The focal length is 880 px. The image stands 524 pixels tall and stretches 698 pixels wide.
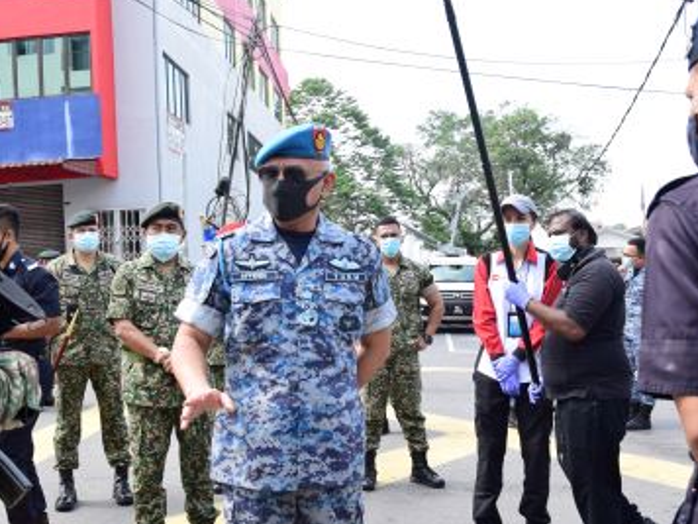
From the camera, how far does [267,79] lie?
37265 millimetres

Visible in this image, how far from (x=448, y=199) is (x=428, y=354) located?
49636mm

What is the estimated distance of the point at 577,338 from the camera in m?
4.19

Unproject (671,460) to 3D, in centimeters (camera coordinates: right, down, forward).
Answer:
(263, 162, 721)

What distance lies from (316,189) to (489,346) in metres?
2.31

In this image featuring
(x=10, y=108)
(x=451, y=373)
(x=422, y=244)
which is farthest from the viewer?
(x=422, y=244)

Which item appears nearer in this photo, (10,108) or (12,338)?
(12,338)

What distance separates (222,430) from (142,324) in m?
2.32

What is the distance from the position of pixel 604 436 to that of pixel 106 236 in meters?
16.9

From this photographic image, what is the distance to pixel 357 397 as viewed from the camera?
118 inches

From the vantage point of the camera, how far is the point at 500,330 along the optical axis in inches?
197

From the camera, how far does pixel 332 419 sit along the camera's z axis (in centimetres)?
285

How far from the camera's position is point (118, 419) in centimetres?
604

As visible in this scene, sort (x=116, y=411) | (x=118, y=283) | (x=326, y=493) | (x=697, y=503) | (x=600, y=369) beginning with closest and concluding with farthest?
(x=697, y=503) < (x=326, y=493) < (x=600, y=369) < (x=118, y=283) < (x=116, y=411)

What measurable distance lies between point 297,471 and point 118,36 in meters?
18.8

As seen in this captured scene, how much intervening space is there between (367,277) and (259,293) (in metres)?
0.43

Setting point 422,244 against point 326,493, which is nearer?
point 326,493

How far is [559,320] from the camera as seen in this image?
421 centimetres

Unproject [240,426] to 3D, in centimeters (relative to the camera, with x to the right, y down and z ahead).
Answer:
(-35, 53, 284)

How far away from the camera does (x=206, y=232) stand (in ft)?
38.6

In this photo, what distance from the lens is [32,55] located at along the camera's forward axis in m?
19.8

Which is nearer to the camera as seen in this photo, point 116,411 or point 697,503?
point 697,503

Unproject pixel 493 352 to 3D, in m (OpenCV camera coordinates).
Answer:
(0.81, 0.51, 4.95)
